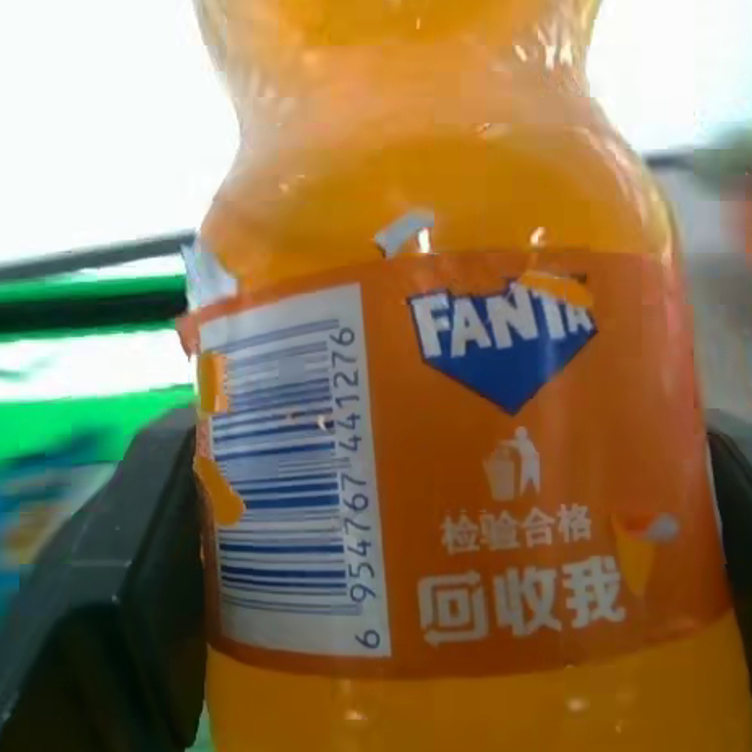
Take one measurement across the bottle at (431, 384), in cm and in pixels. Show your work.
True size ≈ 5.3 cm
Opposite edges: (199, 400), (693, 367)
Apparent size = √((693 − 199)² + (400 − 367)²) = 495 px
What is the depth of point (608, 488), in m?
0.061
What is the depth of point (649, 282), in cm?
6.5
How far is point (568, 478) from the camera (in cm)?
5.9
